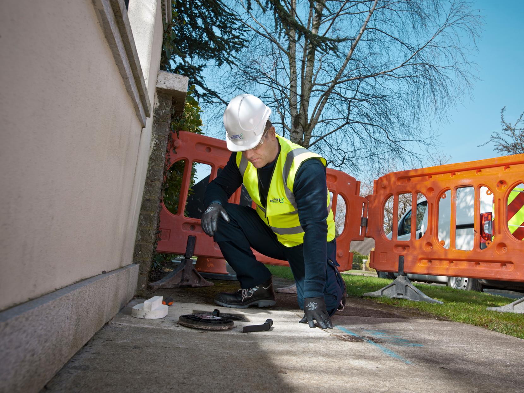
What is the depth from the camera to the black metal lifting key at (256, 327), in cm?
226.6
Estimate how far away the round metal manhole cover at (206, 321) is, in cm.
222.1
